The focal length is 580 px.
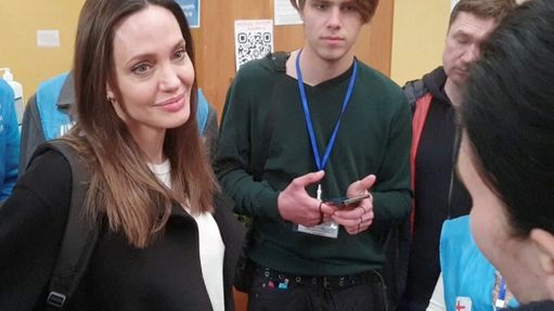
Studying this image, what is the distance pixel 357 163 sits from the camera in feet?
6.54

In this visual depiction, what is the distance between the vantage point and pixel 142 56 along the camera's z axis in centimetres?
130

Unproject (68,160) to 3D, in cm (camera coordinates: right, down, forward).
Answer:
(-43, 1, 118)

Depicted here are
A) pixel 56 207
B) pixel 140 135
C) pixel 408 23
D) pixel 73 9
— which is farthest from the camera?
pixel 73 9

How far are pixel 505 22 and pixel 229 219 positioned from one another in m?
1.02

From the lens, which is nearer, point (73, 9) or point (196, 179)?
point (196, 179)

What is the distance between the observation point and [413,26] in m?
5.30

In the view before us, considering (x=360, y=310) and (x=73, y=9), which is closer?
(x=360, y=310)

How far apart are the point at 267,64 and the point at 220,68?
97 centimetres

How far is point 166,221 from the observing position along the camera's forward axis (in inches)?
49.5

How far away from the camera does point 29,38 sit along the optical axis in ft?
24.2

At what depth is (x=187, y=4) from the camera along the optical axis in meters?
2.91

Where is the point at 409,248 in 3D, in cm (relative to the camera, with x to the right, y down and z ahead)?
(48, 34, 218)

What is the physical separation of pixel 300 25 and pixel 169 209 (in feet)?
7.28

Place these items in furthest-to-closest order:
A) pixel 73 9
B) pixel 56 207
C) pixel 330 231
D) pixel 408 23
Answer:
pixel 73 9
pixel 408 23
pixel 330 231
pixel 56 207

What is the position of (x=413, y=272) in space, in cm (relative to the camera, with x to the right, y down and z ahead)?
(50, 43, 221)

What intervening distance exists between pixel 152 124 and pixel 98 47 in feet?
0.70

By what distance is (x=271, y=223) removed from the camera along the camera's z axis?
6.57 feet

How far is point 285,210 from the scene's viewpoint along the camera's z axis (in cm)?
183

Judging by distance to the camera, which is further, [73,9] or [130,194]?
[73,9]

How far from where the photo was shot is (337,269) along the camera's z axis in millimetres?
1933

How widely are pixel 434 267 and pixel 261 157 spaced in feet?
2.43

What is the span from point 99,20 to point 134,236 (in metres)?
0.50
